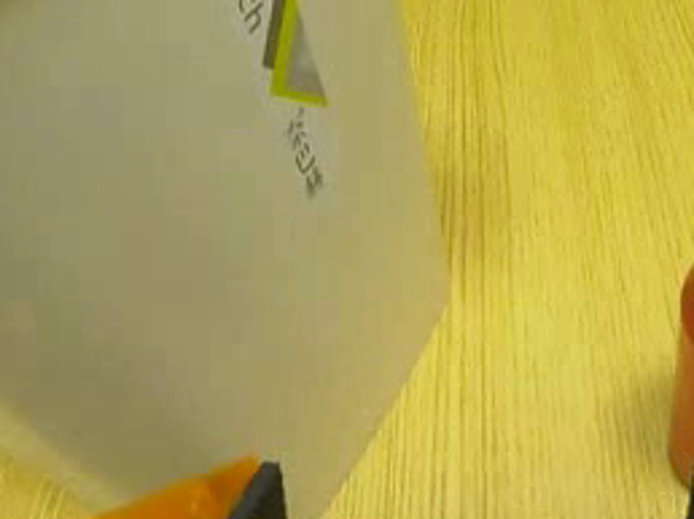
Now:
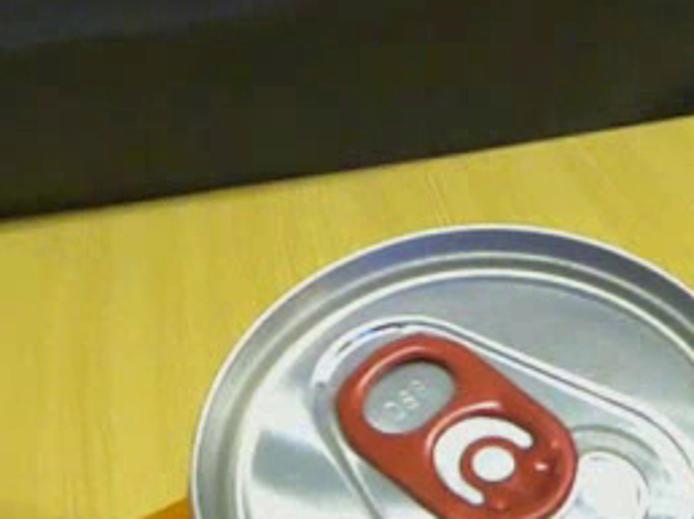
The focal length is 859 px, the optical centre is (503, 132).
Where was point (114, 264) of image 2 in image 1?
out of view
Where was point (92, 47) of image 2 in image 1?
out of view
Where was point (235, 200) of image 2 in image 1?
out of view
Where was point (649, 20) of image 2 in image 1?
out of view
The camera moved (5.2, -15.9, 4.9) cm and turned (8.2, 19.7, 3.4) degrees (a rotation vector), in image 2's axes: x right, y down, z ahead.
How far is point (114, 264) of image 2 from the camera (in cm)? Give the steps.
Same point in image 1: out of view, so can't triangulate
Depth by eye ≈ 53.0 cm
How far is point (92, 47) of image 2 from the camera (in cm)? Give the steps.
Same point in image 1: out of view, so can't triangulate
Depth by eye ≈ 47.1 cm
